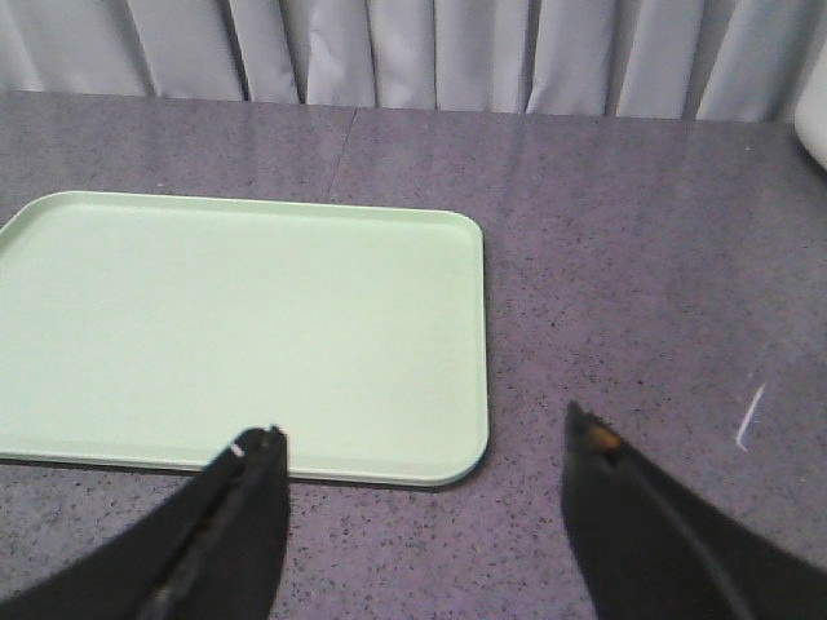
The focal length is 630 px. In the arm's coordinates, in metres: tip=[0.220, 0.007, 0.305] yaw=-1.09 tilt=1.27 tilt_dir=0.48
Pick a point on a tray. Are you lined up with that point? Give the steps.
Tray: at (171, 323)
Going straight down, the gripper lands: below the image
Offset right in the image ≈ -0.169 m
Offset up in the image ≈ 0.257 m
Image right, in the arm's axes = (cos(yaw), sin(yaw)) = (cos(-1.09), sin(-1.09)) = (0.462, -0.887)
Image up, in the arm's axes = (-sin(yaw), cos(yaw)) = (0.887, 0.462)
Move = offset right × image right + offset up × image up = -0.169 × (0.462, -0.887) + 0.257 × (0.887, 0.462) = (0.150, 0.269) m
New position = tip + move = (0.220, 0.007) + (0.150, 0.269) = (0.370, 0.276) m
Distance to move = √(0.150² + 0.269²) = 0.308 m
Lined up (within 0.02 m)? 0.308 ≥ 0.02, so no
